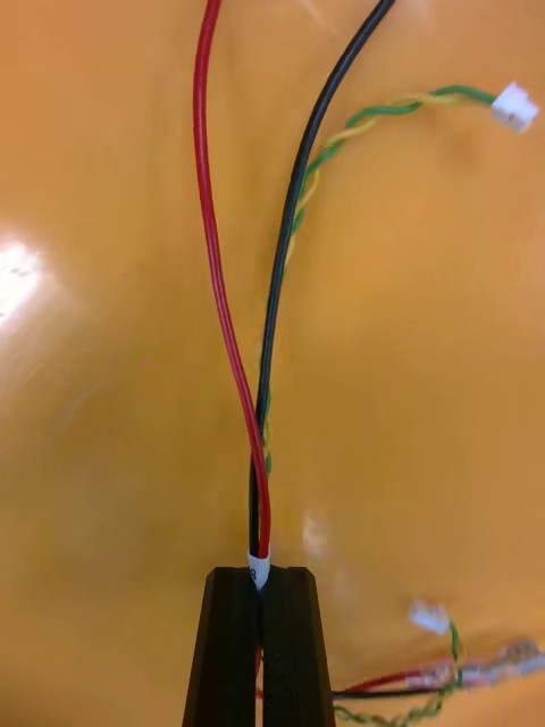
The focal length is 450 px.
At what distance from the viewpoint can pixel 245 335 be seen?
0.090 meters

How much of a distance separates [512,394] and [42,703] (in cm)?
16.4

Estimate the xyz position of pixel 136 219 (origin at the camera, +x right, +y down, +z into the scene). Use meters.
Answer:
(-0.023, -0.026, 0.082)

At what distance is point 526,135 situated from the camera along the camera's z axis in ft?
0.250

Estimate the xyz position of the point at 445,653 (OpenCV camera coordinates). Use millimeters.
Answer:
(53, 84, 128)

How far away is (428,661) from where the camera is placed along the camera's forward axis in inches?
5.08

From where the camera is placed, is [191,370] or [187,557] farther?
[187,557]

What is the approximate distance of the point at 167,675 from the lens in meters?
0.132

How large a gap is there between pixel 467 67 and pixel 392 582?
0.115 meters

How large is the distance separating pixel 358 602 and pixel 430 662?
0.034 m

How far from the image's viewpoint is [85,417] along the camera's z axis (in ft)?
0.321

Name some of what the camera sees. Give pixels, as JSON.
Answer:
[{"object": "red-black cable", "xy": [218, 284]}]

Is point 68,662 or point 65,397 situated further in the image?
point 68,662

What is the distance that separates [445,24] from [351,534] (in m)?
0.104

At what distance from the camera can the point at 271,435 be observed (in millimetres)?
99

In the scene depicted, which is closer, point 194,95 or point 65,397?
point 194,95

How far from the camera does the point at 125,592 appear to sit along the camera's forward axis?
119 millimetres

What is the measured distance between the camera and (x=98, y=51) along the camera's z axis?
0.235 feet
